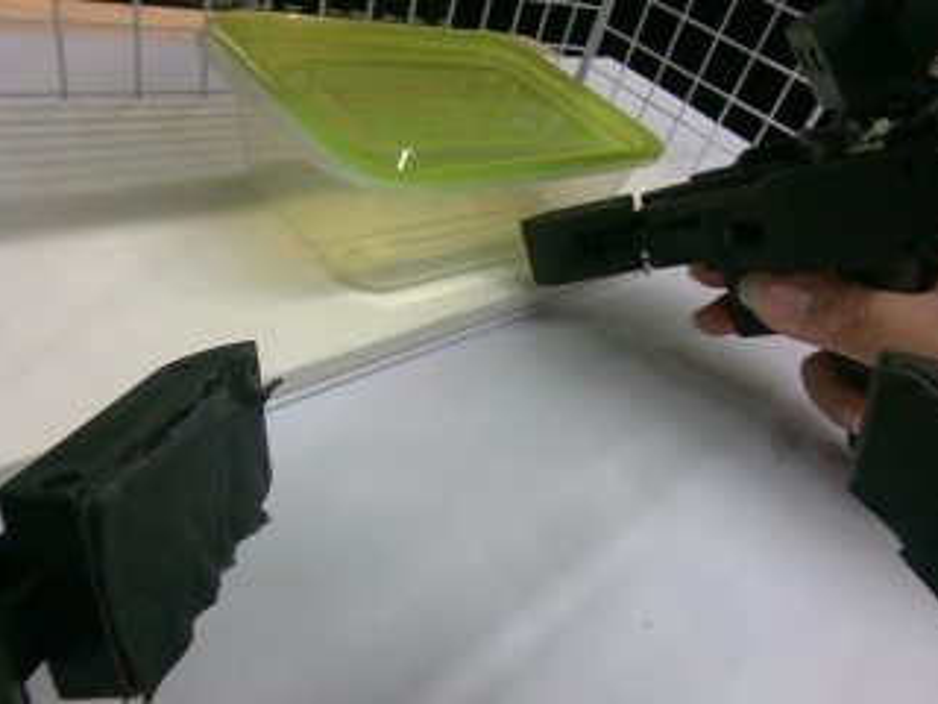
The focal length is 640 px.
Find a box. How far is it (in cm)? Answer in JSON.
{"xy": [370, 165], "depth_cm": 17.8}
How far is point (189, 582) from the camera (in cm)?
7.2
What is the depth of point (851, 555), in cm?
21.3
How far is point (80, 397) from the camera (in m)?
0.15
